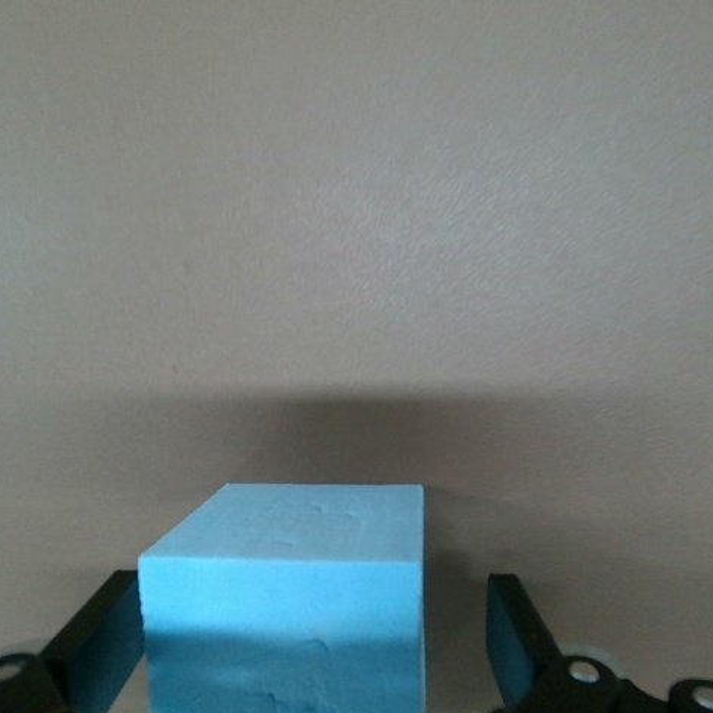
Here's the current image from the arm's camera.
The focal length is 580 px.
Prompt: the depth at the blue block near (283, 599)?
Response: 116 millimeters

Prompt: Give the horizontal offset in the image from the fingertips to the blue block near (283, 599).
Response: left 4 millimeters

